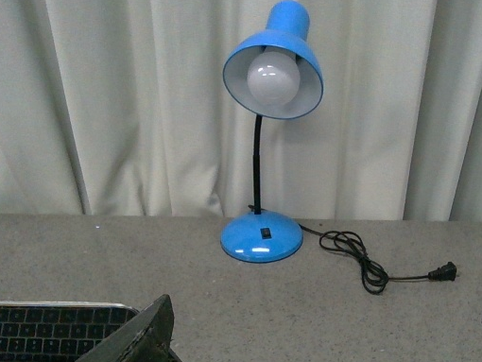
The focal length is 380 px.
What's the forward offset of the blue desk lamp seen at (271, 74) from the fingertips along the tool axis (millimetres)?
I'd say 346 mm.
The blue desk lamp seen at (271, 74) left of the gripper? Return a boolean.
True
